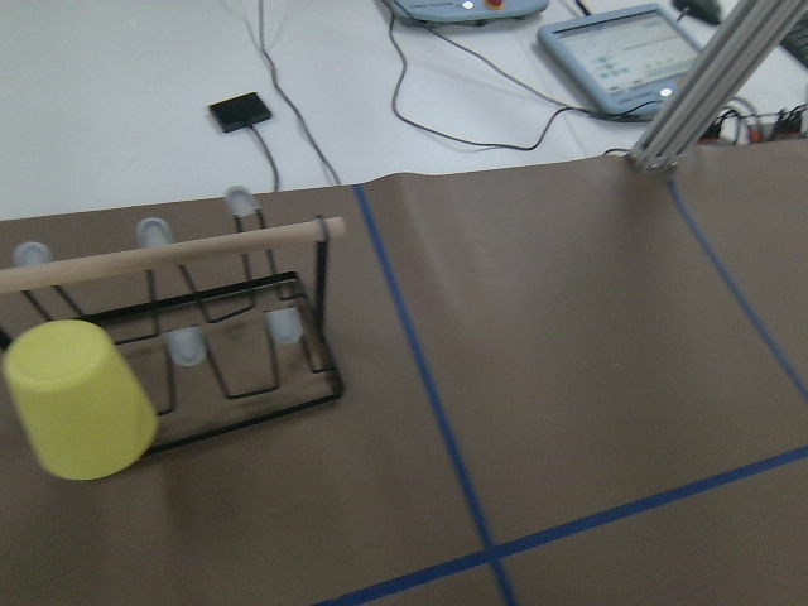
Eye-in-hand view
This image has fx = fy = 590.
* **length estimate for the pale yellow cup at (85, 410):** 112 millimetres
